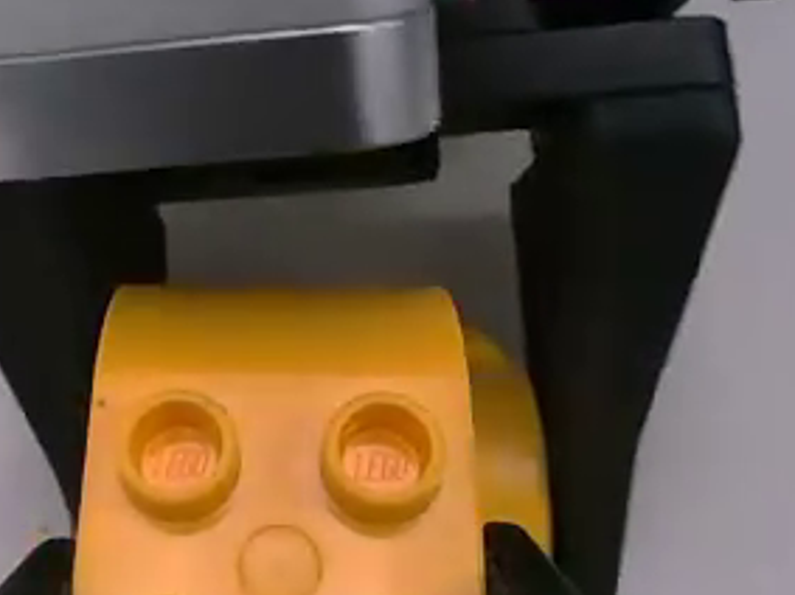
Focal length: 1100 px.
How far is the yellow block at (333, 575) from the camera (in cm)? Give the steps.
Actual span ≈ 3.1 cm
Endpoints: (77, 575), (481, 575)
Span in pixels = 481 − 77 = 404 px
Distance = focal length × actual span ÷ span in pixels = 1100 × 3.1 ÷ 404 = 8.4 cm
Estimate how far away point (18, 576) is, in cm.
8.2
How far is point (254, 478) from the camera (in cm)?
8.7
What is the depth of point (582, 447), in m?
0.14
